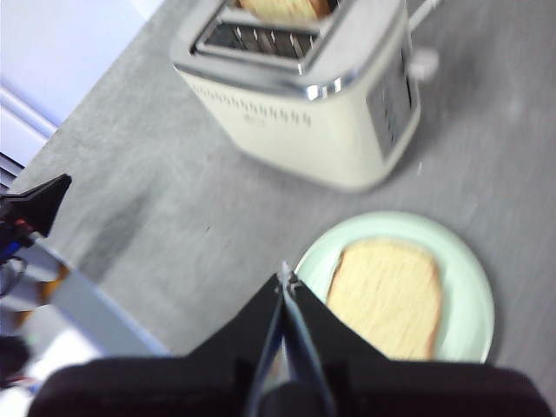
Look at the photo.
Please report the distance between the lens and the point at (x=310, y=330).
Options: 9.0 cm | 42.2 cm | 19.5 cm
9.0 cm
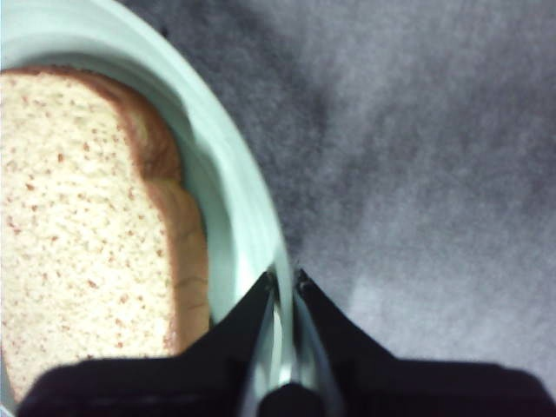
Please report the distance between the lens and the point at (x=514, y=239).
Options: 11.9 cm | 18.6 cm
11.9 cm
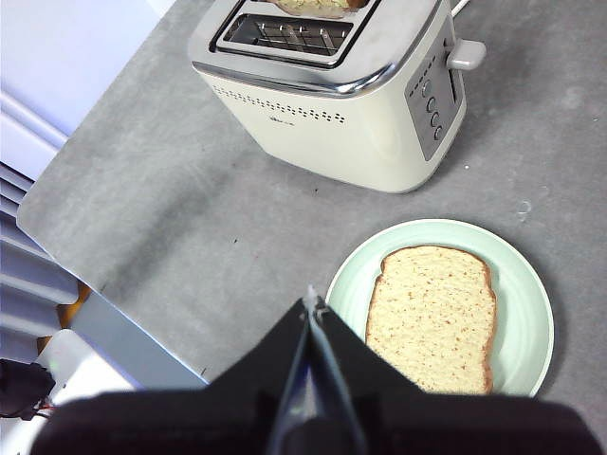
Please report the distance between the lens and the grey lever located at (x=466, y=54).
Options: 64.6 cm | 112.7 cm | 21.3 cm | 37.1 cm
37.1 cm
